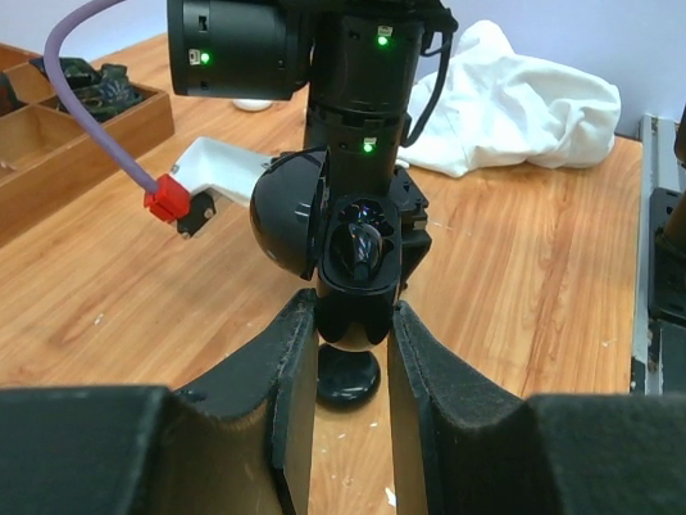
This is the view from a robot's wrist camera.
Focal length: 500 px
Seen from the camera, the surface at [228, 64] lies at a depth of 0.228 metres.
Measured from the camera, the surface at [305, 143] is 0.284 metres away.
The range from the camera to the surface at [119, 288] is 0.380 metres.
